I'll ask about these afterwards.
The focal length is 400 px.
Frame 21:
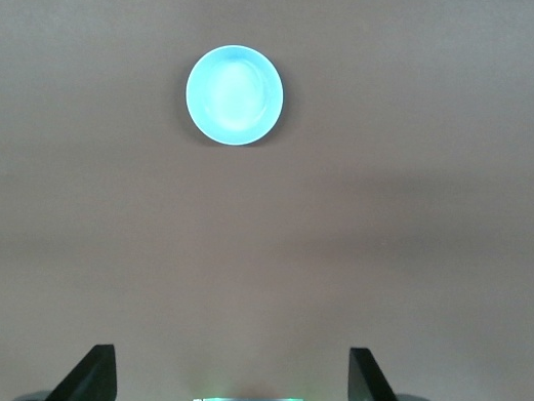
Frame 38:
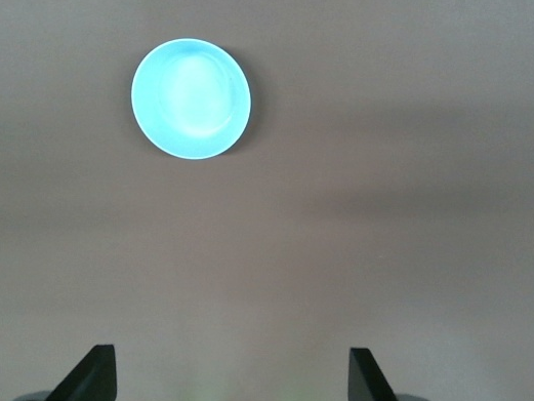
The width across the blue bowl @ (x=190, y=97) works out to 12.2 cm.
